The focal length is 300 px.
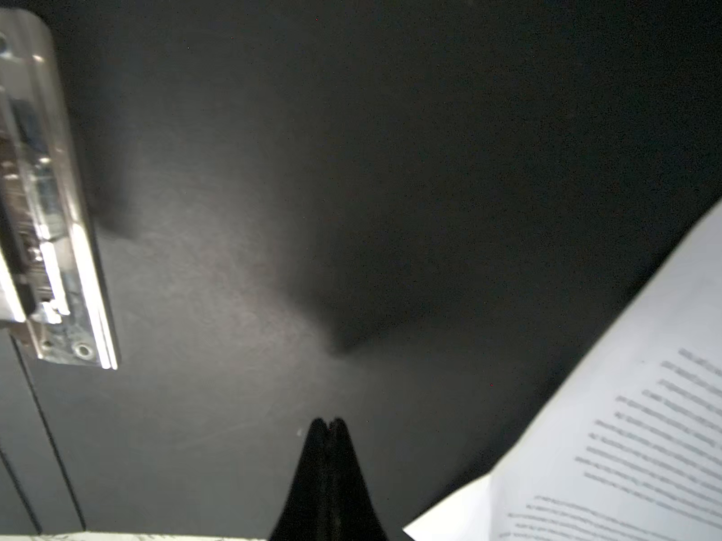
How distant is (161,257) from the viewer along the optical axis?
9.0cm

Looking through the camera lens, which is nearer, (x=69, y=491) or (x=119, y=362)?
(x=119, y=362)

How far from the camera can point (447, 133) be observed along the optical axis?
0.278 ft

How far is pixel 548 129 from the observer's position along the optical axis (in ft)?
0.287

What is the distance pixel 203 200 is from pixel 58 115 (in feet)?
0.131

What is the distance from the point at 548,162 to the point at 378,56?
55 millimetres

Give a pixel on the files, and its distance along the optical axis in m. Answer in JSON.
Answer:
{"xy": [662, 422], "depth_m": 0.142}

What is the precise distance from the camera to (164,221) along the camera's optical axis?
85 millimetres

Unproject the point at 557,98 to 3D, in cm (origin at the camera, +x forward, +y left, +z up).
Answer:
(8.4, -5.1, 4.3)

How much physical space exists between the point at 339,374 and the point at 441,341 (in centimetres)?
3.9

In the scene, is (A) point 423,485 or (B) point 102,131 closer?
(B) point 102,131

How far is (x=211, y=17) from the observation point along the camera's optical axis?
68 mm

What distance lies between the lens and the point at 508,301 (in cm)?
10.9

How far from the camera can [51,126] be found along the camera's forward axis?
0.072 meters

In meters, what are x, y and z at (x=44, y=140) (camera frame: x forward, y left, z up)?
(0.073, 0.085, 0.033)

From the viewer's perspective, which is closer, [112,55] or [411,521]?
[112,55]

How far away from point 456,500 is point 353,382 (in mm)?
86

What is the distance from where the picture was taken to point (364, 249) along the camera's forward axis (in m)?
0.096
